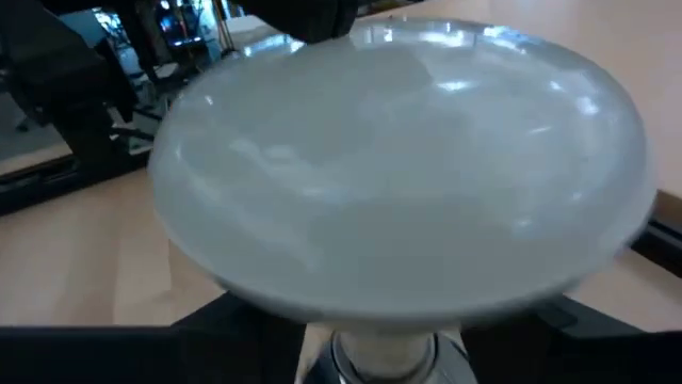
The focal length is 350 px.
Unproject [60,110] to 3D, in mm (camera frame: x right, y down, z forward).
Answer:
(-307, -89, 370)

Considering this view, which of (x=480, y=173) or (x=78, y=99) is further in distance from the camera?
(x=78, y=99)

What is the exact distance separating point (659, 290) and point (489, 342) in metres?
0.214

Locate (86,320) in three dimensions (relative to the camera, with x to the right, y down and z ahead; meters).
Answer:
(-0.197, 0.097, 0.262)

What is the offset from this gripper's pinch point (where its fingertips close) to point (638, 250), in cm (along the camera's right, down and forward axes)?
(19.0, 2.0, 12.5)

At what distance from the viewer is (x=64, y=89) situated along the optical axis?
1.174 feet

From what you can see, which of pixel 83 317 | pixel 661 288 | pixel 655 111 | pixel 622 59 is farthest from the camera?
pixel 622 59

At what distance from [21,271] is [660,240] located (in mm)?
516

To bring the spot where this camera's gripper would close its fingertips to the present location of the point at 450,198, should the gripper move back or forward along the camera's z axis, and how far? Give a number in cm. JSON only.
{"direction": "back", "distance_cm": 5.0}

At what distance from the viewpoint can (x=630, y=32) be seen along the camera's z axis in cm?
57.5

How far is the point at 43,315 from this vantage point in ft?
0.897

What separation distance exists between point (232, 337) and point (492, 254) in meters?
0.042

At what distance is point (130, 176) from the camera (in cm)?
43.4

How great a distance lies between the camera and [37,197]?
1.315 feet

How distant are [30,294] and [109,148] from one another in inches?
7.51

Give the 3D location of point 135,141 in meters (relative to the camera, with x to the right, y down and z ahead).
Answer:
(-0.268, -0.066, 0.440)

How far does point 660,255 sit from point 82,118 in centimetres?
54.7

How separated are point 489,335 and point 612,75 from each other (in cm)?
53.8

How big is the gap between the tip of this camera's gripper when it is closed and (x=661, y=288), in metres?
0.219

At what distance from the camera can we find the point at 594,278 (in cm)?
22.7

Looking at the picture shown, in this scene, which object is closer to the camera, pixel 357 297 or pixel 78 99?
pixel 357 297

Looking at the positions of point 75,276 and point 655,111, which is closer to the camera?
point 75,276

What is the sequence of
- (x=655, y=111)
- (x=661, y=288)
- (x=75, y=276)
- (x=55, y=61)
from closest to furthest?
(x=661, y=288) → (x=75, y=276) → (x=55, y=61) → (x=655, y=111)

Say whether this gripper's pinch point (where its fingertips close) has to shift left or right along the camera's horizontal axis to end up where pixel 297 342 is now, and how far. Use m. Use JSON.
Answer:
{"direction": "left", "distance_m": 0.022}

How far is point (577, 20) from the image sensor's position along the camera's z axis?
2.205ft

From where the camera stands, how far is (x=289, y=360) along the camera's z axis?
0.258ft

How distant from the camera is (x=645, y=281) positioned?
8.68 inches
